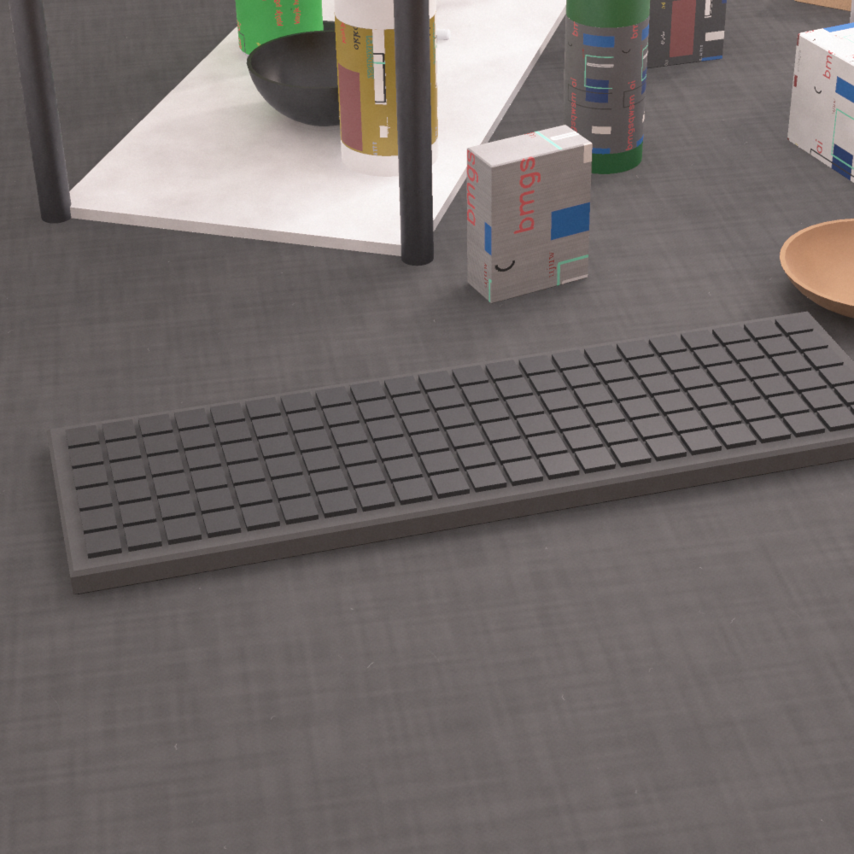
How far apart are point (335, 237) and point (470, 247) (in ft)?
0.330

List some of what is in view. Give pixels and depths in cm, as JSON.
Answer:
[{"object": "box", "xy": [528, 213], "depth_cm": 105.0}]

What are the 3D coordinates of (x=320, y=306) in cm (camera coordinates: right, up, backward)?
(-6.4, 7.2, -107.3)

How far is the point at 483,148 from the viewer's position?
3.421 feet

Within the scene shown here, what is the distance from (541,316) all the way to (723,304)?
11.0 cm

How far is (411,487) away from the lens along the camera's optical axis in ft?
2.902

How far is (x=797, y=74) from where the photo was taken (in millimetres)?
1229

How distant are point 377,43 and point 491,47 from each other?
261 mm

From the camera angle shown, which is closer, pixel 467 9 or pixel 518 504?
pixel 518 504

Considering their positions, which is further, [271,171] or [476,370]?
[271,171]

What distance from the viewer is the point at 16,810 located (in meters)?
0.728

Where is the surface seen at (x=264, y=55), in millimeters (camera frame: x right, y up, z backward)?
(-117, 268, -1296)

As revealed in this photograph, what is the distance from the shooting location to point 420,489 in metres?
0.883

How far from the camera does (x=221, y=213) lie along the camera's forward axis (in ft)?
3.815

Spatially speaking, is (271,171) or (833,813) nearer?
(833,813)

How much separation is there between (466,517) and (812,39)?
0.506 meters

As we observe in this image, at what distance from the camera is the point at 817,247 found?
43.09 inches

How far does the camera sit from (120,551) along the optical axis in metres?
0.848
